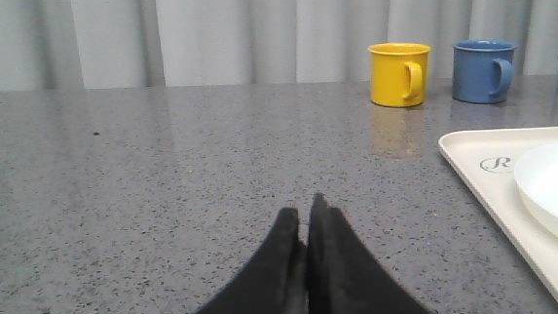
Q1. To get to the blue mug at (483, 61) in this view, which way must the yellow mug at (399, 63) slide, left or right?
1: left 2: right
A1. 2

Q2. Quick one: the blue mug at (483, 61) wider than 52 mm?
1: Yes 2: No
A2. 1

